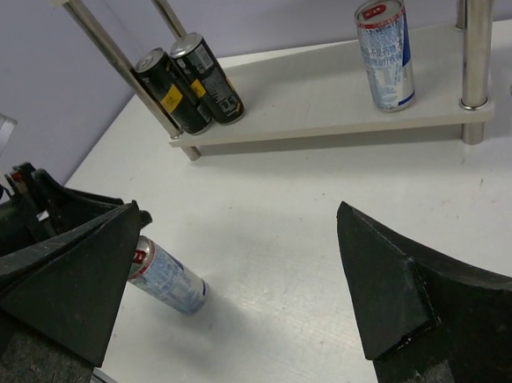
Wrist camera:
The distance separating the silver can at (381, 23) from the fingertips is 0.31 m.
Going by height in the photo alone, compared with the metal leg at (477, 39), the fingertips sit lower.
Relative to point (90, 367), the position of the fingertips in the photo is higher.
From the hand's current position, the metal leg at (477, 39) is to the right.
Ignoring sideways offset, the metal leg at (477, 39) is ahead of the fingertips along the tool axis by 0.24 m.
